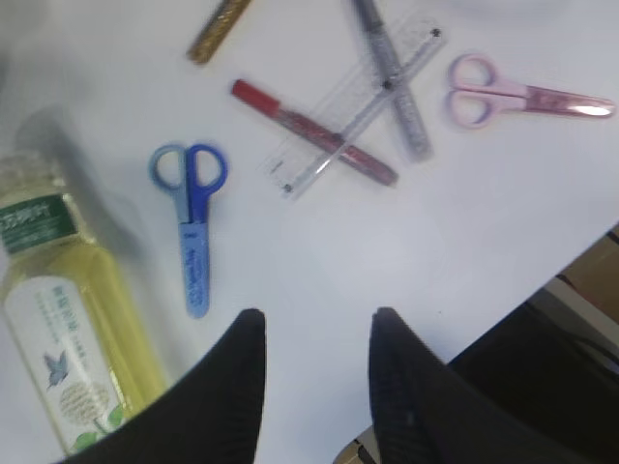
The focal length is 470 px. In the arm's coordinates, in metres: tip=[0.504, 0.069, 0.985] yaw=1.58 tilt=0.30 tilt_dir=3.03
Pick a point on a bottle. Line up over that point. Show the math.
Bottle: pixel (58, 320)
Going straight down, the gripper lands at: (302, 240)
Error right in the image ≈ -0.141 m
Error up in the image ≈ -0.039 m
Image right, in the arm's axes = (cos(yaw), sin(yaw)) = (cos(1.58), sin(1.58)) = (-0.009, 1.000)
Image up, in the arm's axes = (-sin(yaw), cos(yaw)) = (-1.000, -0.009)
Move = error right × image right + error up × image up = -0.141 × (-0.009, 1.000) + (-0.039) × (-1.000, -0.009) = (0.040, -0.141) m
Goal = tip + move = (0.504, 0.069) + (0.040, -0.141) = (0.544, -0.072) m
Distance to move = √(0.040² + (-0.141)²) = 0.147 m
Lined up to begin with (within 0.02 m)? 0.147 ≥ 0.02, so no
